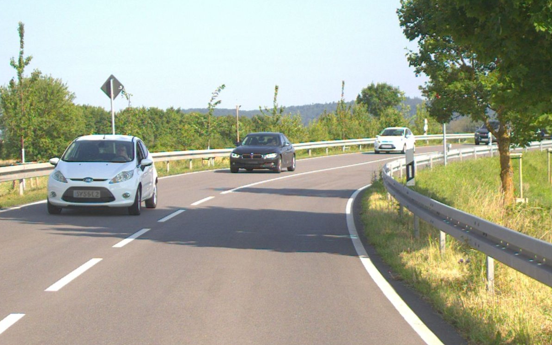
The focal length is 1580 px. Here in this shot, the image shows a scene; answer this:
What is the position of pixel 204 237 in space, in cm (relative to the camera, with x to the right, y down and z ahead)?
(-104, 94, 2323)

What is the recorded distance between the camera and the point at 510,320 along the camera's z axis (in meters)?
12.1

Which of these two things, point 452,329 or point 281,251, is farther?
point 281,251

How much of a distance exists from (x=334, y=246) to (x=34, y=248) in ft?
13.2

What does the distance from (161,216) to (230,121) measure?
48.6 meters

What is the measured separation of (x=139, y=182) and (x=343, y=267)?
11.5 meters

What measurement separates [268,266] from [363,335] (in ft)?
20.9

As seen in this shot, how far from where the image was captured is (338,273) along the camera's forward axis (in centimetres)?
1760

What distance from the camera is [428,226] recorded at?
22.6 metres

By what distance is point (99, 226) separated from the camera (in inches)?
987

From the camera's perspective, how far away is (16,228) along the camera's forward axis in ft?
81.0

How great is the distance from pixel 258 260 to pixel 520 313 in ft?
22.5

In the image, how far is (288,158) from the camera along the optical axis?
5610cm

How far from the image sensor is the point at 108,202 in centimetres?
2932

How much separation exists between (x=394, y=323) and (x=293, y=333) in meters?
1.04

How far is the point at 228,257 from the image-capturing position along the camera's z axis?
768 inches

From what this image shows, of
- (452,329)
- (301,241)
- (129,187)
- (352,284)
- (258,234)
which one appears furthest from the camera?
(129,187)

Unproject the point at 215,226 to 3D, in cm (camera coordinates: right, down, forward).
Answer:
(-98, 86, 2557)

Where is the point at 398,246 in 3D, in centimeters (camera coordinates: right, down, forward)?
(163, 98, 2103)

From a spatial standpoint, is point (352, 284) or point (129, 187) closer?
point (352, 284)

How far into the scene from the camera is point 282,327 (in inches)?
502

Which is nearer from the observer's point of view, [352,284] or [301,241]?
[352,284]

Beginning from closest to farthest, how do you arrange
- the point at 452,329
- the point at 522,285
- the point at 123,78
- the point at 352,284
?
the point at 452,329 → the point at 522,285 → the point at 352,284 → the point at 123,78
